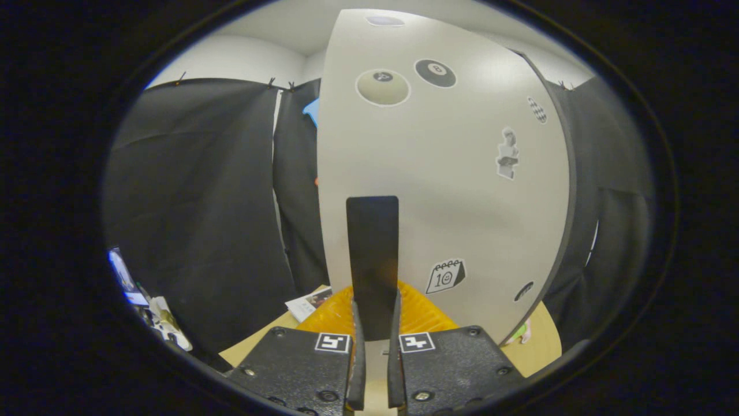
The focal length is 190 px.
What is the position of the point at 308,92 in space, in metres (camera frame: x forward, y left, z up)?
(0.756, 0.357, 0.749)

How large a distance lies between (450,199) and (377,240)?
0.247ft

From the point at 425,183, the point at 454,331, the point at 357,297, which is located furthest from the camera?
the point at 425,183

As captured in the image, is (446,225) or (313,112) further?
(313,112)

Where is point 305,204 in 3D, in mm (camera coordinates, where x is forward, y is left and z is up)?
(833, 323, 60)

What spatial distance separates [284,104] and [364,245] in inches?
42.65

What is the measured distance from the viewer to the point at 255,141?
29.04 inches

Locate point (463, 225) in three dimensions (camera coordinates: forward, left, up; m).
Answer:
(0.149, -0.075, -0.009)

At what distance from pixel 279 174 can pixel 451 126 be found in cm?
90.9

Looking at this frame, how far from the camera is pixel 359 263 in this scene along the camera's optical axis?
0.370 ft

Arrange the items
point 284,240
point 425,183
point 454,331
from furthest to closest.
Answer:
1. point 284,240
2. point 425,183
3. point 454,331

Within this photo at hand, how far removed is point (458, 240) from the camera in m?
0.152

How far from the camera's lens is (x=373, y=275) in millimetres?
114

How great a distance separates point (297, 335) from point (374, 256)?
0.069 m

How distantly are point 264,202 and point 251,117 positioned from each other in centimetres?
52.7

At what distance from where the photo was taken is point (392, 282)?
115 mm

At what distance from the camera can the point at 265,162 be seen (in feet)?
2.641

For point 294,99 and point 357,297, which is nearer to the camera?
point 357,297

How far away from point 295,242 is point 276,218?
0.592ft

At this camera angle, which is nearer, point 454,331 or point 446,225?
point 454,331

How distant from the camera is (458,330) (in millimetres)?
68

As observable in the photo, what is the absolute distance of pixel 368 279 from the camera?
0.114 meters

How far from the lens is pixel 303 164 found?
810mm
